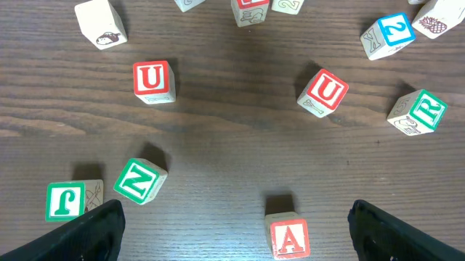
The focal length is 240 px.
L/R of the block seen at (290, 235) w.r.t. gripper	right
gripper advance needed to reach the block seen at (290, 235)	0.06 metres
